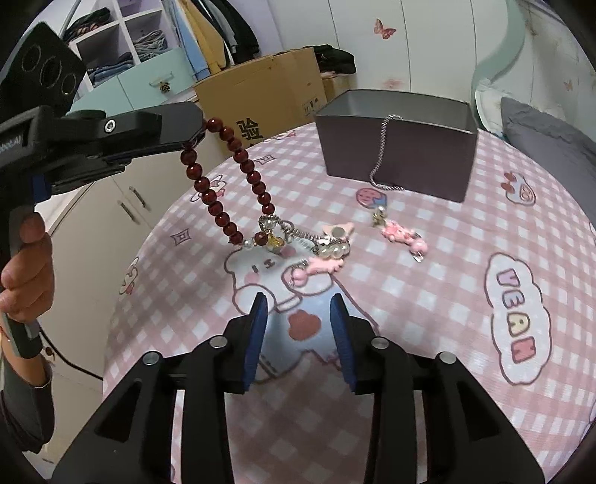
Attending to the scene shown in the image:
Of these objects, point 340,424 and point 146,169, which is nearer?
point 340,424

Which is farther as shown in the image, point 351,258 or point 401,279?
point 351,258

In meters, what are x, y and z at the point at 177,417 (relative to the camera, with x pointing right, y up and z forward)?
(-0.083, -0.122, 0.110)

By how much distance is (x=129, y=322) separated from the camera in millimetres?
166

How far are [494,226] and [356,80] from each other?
4.419 ft

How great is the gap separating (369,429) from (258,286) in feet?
0.393

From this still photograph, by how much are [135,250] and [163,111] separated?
0.876m

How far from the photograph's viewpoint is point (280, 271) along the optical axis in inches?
6.52

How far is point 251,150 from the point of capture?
0.315m

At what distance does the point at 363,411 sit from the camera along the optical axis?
3.65 inches

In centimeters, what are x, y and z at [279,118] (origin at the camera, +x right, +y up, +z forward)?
(-6.0, 45.4, 75.7)

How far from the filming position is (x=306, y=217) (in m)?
0.196

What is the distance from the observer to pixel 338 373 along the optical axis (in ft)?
0.363

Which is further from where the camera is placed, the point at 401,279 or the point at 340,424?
the point at 401,279

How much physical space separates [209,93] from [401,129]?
89.8 centimetres

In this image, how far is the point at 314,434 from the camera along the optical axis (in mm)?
90

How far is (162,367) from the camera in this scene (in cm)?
5.8
